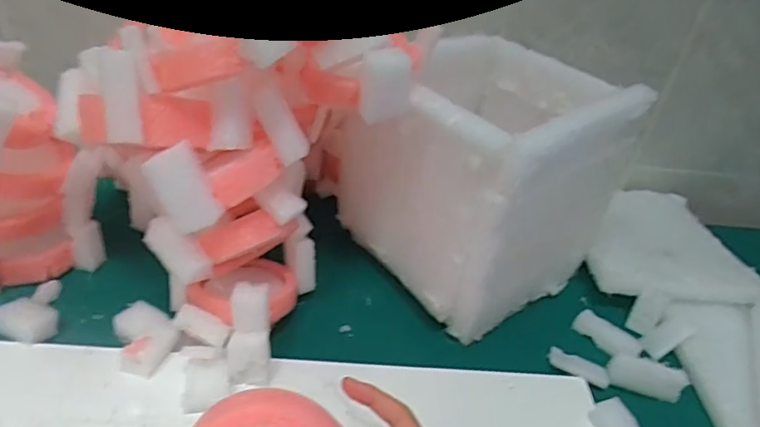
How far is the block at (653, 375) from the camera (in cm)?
53.2
